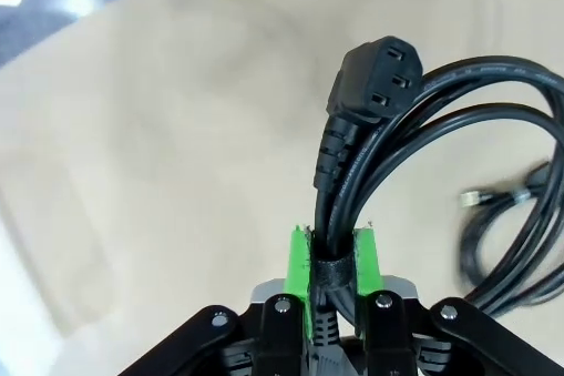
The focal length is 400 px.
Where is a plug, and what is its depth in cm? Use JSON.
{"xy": [378, 79], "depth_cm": 12.4}
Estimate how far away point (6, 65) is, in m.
0.322
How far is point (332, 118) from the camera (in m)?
0.135
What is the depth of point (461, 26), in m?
0.331
